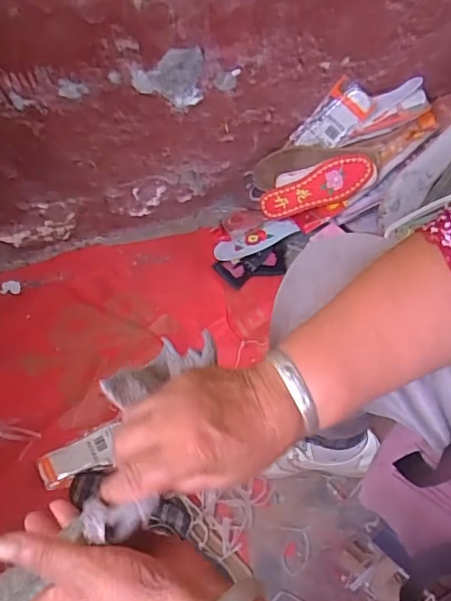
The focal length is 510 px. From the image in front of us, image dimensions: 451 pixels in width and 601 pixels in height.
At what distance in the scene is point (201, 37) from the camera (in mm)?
835

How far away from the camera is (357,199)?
3.207 ft

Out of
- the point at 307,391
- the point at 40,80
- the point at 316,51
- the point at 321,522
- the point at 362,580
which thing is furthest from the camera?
the point at 316,51

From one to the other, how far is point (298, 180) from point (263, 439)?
2.473 feet

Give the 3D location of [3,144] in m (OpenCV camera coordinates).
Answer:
(-0.350, -0.241, 0.887)

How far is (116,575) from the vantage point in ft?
0.888

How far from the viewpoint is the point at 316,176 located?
968mm

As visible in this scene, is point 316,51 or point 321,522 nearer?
point 321,522

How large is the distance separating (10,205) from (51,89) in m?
0.243

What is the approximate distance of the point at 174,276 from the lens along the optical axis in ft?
3.369

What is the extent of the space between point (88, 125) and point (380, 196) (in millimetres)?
537

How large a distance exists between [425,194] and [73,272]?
70.5 centimetres

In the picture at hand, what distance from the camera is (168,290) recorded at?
1.006m

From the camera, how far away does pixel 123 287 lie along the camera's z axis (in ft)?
3.322

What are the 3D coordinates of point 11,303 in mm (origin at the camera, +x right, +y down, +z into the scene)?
(-411, 16, 1040)

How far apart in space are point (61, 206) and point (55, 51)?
0.285 metres

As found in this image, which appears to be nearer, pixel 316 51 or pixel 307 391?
pixel 307 391

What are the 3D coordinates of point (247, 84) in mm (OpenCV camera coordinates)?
(45, -360, 918)

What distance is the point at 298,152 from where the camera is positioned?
0.998 meters

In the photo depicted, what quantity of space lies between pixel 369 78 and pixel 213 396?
858mm

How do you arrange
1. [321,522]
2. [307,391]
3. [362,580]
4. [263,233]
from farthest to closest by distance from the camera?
[263,233] > [321,522] > [362,580] > [307,391]

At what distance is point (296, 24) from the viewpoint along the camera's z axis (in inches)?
33.90
